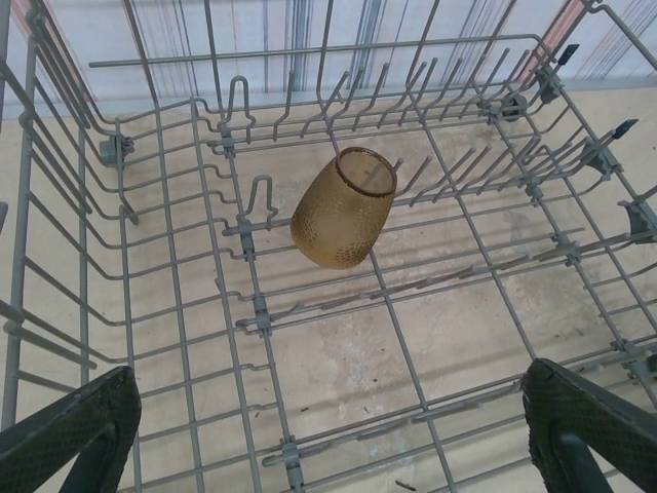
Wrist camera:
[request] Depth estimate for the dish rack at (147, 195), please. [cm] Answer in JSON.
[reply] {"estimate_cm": 40.6}
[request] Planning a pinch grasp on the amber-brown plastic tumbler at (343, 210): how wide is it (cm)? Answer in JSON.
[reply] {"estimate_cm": 6.4}
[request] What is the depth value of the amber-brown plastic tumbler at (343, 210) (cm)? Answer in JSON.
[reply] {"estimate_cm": 29.1}
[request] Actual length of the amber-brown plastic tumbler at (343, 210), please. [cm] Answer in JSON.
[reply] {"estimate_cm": 9.9}
